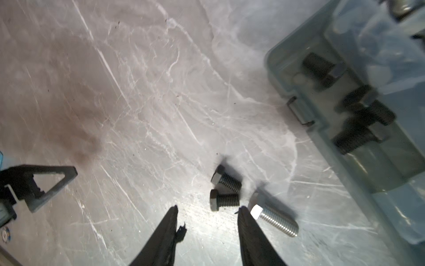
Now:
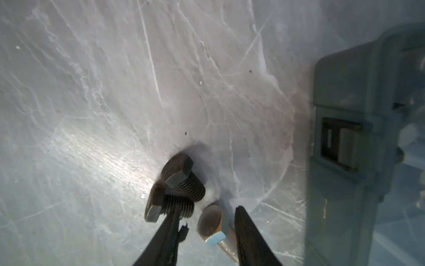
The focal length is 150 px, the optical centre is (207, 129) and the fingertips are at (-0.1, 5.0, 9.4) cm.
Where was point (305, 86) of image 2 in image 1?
[272, 90]
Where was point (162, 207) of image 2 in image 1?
[216, 199]
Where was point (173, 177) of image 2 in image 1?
[214, 178]
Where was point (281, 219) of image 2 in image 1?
[320, 191]
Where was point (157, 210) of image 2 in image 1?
[214, 201]
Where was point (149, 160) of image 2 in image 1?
[205, 177]
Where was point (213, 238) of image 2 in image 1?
[254, 212]
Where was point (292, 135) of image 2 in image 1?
[283, 123]
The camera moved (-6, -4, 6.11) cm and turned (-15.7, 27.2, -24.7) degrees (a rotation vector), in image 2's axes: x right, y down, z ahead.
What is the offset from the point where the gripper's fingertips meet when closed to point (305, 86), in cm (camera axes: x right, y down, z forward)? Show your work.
Same point in image 1: (272, 90)
Lens distortion: small
With the camera's turn undone = (272, 90) rotated by (15.7, -27.2, 24.7) degrees = (220, 66)
Parallax in x = 220 − 305 = -85 px
Pixels from centre = 220 − 207 = 13 px
Depth = (focal length × move right − pixels from centre × move ahead) ÷ parallax = (150 × (-6) − 13 × 6.11) ÷ (-85) = (-900 − 79.43) ÷ (-85) = -979.43 ÷ (-85) = 11.5 cm
Right of the camera ≈ 7.5 cm
Down from the camera ≈ -3.1 cm
From the fingertips = (right, down, depth) − fingertips = (7.5, -3.1, 11.5) − (-0.1, 5.0, 9.4) = (7.6, -8.1, 2.1) cm
Between the fingers? no
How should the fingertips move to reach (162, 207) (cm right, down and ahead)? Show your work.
Same point in image 1: (216, 199)
Lens distortion: small
With the camera's turn undone = (216, 199) rotated by (15.7, -27.2, 24.7) degrees = (121, 141)
Parallax in y = 141 − 207 = -66 px
Pixels from centre = 141 − 129 = 12 px
Depth = (focal length × move down − pixels from centre × move ahead) ÷ parallax = (150 × (-4) − 12 × 6.11) ÷ (-66) = (-600 − 73.32) ÷ (-66) = -673.32 ÷ (-66) = 10.2 cm
Right of the camera ≈ -3.1 cm
Down from the camera ≈ 5.0 cm
From the fingertips = (right, down, depth) − fingertips = (-3.1, 5.0, 10.2) − (-0.1, 5.0, 9.4) = (-3.0, 0.0, 0.8) cm
Between the fingers? maybe
